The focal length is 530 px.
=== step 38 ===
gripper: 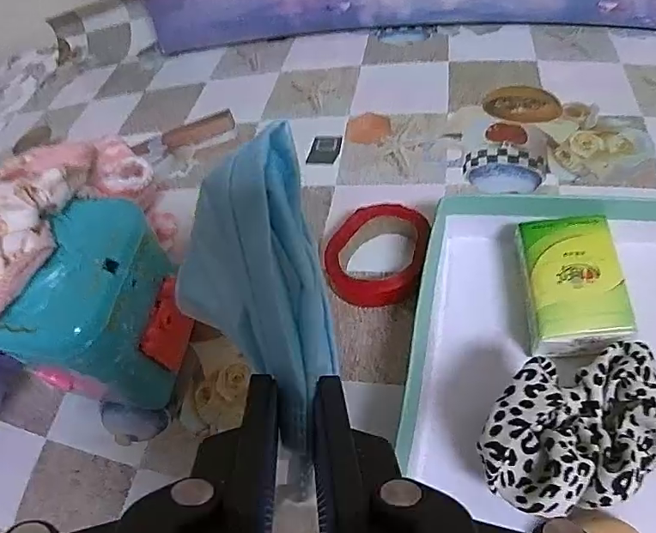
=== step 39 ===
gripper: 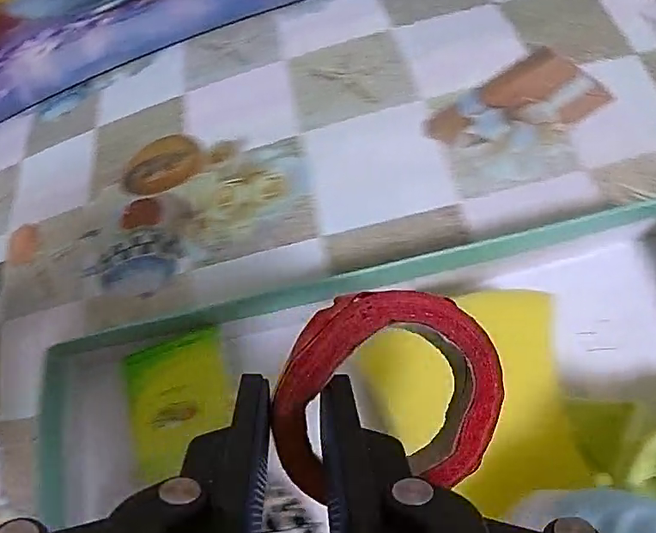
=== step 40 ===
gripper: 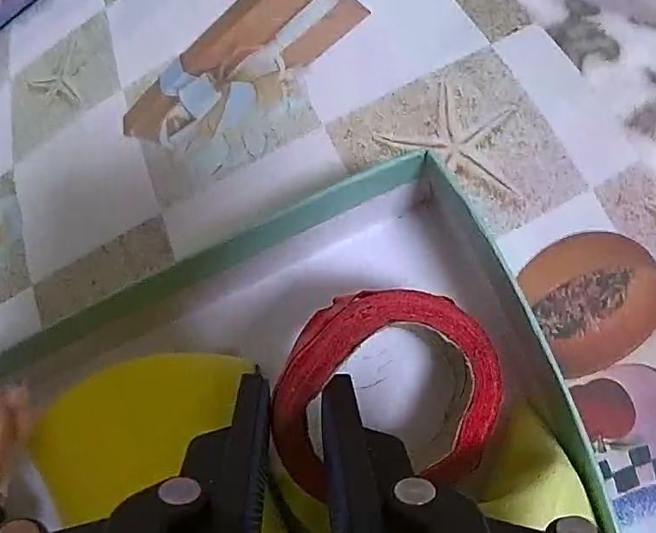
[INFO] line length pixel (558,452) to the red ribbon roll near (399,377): 5.2 cm
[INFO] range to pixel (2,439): 12.8 cm
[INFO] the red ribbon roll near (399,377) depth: 14.7 cm
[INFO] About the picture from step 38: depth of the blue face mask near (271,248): 11.5 cm
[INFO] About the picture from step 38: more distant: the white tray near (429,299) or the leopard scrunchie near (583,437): the white tray
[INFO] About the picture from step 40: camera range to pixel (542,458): 11.0 cm
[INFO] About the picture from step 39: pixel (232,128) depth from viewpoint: 28.7 cm
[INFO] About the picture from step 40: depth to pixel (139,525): 6.7 cm
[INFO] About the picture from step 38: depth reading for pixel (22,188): 19.8 cm
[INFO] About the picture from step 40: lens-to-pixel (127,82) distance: 20.3 cm
